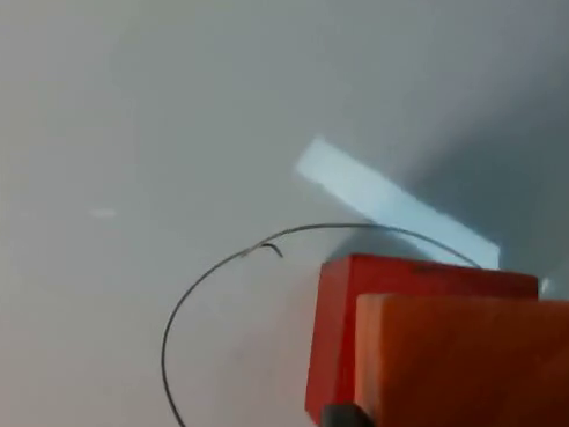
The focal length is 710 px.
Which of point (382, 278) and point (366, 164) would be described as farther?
point (366, 164)

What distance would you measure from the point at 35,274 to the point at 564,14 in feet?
0.658

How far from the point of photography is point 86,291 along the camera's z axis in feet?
0.753

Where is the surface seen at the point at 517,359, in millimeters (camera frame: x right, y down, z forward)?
(36, 23, 111)

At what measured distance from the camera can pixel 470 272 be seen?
191 mm

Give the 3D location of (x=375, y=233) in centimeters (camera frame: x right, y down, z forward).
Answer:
(3.0, 0.7, 23.9)

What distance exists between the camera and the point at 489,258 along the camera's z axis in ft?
0.789

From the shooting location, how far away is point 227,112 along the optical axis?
24.2 cm

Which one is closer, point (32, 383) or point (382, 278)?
point (382, 278)

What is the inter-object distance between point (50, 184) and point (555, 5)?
18.3cm

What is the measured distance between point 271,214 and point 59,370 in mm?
86

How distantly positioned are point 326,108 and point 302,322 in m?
0.073

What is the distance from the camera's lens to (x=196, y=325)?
0.230 meters

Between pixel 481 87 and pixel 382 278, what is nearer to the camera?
pixel 382 278

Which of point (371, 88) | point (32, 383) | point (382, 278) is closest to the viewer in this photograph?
point (382, 278)

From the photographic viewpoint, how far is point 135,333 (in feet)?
0.749

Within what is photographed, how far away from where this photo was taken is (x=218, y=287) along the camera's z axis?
0.232m

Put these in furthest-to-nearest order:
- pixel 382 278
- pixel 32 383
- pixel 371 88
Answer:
pixel 371 88, pixel 32 383, pixel 382 278

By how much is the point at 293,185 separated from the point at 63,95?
0.083 metres

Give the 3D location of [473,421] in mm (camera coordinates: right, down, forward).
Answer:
(29, 32, 109)

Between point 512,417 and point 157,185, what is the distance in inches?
6.06

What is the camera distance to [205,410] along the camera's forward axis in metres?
0.226

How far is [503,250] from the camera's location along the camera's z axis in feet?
0.794
